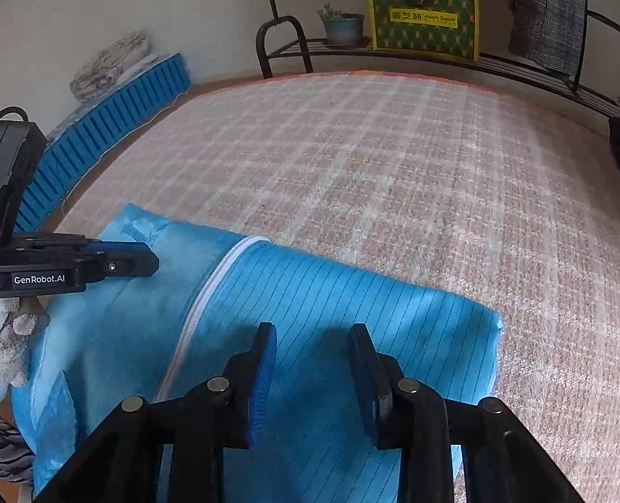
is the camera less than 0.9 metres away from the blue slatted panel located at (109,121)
no
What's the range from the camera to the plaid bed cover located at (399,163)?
Relative to the camera, the plaid bed cover located at (399,163) sits at a depth of 0.225 metres.
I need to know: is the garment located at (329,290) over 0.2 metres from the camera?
no
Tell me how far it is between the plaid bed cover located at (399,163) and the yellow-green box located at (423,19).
The real-world distance between the plaid bed cover located at (399,163) and the yellow-green box located at (423,19) is approximately 0.705 metres.
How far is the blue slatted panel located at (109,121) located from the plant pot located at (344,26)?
Straight-line distance, the blue slatted panel located at (109,121) to the plant pot located at (344,26): 1.367 metres.
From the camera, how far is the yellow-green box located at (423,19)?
The yellow-green box located at (423,19) sits 0.558 metres from the camera.
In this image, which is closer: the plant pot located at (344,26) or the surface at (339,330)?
Of the plant pot located at (344,26) and the surface at (339,330), the camera is closer to the surface at (339,330).
